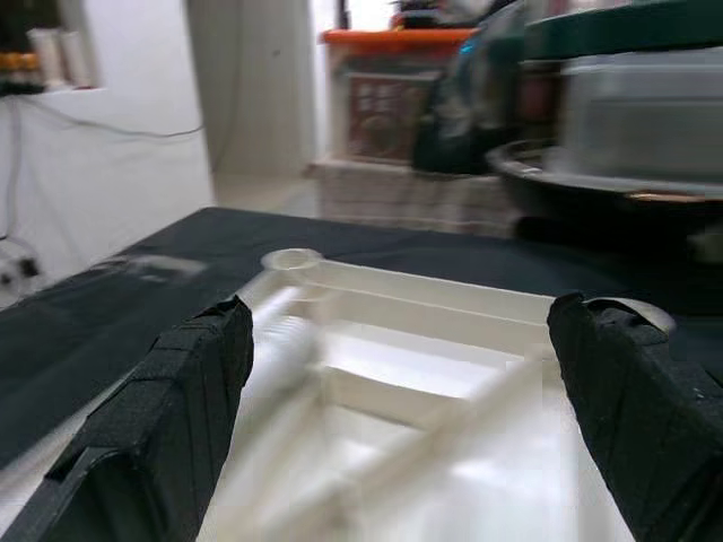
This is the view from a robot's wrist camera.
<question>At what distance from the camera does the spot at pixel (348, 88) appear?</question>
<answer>Somewhere near 94.0cm.</answer>
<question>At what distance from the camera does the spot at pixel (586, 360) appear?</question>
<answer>Somewhere near 8.7cm.</answer>
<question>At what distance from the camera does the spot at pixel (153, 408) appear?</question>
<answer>Somewhere near 6.3cm.</answer>
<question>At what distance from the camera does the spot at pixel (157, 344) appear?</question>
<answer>Somewhere near 7.8cm.</answer>
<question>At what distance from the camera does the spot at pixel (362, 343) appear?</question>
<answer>Somewhere near 38.9cm.</answer>
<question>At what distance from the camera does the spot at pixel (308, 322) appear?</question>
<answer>Somewhere near 37.7cm.</answer>
